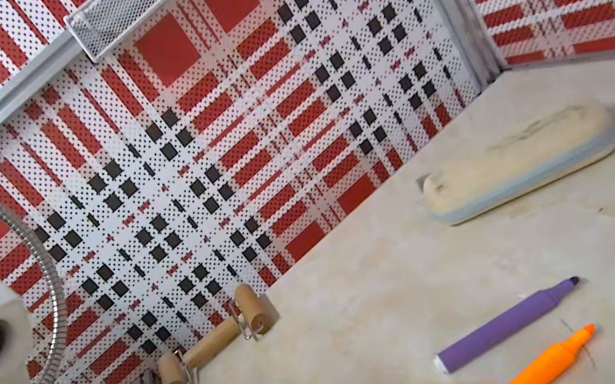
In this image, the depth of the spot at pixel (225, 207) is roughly 0.71m.
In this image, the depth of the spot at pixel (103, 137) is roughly 0.62m.
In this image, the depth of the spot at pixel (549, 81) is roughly 0.66m.
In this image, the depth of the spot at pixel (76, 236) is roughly 0.62m.
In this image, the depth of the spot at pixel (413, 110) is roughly 0.81m.
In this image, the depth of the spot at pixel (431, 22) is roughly 0.80m.
